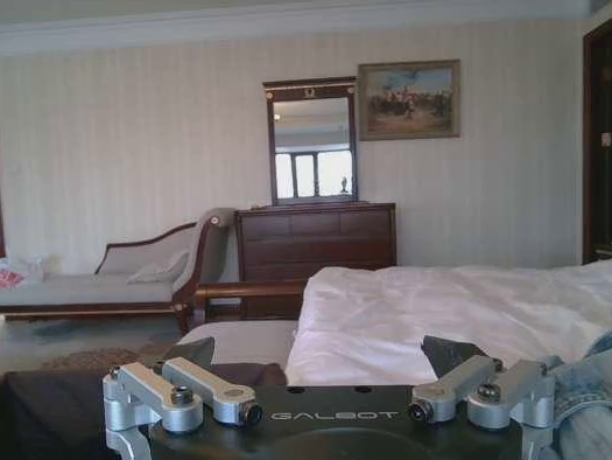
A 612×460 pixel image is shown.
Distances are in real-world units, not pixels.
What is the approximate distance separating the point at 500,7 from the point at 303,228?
7.651 ft

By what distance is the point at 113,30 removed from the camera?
147.59 inches

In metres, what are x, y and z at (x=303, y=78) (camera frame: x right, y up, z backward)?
(-0.020, 1.213, -3.721)

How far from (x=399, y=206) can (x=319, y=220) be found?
801mm

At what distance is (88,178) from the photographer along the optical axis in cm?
382.3

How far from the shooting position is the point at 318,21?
369.1 cm

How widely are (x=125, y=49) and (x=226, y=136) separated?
109.8 centimetres

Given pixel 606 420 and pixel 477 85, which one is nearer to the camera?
pixel 606 420

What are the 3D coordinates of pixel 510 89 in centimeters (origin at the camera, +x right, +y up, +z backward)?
(161.0, 111.0, -367.4)

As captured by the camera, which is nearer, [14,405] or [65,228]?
[14,405]

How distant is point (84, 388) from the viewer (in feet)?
2.202

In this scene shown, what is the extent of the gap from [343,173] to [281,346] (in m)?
2.418

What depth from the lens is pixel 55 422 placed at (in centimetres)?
66.3

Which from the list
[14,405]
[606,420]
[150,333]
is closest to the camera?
[606,420]

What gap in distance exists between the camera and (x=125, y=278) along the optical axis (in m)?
3.340

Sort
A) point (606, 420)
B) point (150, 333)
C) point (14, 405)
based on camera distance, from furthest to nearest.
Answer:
point (150, 333) > point (14, 405) > point (606, 420)

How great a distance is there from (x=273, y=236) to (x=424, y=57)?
1.872 metres

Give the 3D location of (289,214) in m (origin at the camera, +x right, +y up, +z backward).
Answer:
(-0.119, 0.112, -3.315)

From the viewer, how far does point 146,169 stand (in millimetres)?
3803

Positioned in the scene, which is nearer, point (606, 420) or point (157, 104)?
point (606, 420)

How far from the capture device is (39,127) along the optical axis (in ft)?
12.522

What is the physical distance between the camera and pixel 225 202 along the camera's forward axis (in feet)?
12.446

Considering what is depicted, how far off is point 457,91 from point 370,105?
0.697 metres
